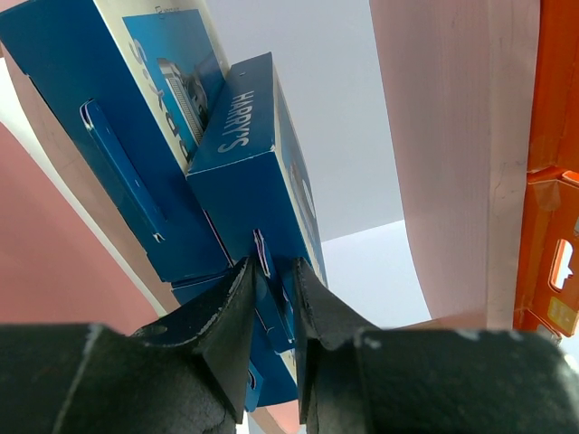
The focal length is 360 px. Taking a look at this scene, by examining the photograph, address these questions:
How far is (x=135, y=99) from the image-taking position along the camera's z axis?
11.9cm

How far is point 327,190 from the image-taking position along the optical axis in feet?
2.326

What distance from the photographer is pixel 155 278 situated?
16.4cm

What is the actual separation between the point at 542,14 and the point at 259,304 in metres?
0.151

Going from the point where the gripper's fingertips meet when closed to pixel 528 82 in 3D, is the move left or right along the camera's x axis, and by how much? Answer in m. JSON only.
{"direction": "right", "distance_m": 0.090}

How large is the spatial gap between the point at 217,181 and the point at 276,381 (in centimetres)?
13.4

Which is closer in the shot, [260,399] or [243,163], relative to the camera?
[243,163]

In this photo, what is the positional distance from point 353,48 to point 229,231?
1.324 feet

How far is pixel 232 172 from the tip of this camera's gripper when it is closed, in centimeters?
4.3

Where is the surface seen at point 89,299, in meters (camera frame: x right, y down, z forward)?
(-0.191, 0.076, 0.339)

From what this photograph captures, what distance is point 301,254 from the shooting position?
6.03 inches

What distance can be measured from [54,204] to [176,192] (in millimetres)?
262

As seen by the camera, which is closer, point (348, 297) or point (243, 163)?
point (243, 163)

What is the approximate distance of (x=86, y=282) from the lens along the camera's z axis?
0.343 m

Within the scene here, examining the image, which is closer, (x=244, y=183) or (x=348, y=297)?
(x=244, y=183)

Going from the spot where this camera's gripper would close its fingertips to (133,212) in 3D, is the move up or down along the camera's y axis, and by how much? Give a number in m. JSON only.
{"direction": "up", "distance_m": 0.020}

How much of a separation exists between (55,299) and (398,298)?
2.142ft

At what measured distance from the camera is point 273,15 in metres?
0.422

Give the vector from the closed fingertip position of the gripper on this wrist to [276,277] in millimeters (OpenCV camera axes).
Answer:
(0, 8, 7)

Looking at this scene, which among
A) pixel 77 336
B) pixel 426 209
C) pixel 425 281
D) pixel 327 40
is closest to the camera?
pixel 77 336

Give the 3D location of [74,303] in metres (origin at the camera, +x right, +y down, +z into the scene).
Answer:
(-0.194, 0.075, 0.321)

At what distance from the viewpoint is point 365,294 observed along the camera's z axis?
796 millimetres

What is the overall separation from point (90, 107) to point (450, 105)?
150mm

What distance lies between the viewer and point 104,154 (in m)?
0.108

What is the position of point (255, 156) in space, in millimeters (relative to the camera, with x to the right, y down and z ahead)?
(-11, -23, 126)

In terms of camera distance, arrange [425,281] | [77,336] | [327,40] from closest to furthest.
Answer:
[77,336]
[425,281]
[327,40]

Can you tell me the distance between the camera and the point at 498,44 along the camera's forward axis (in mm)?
117
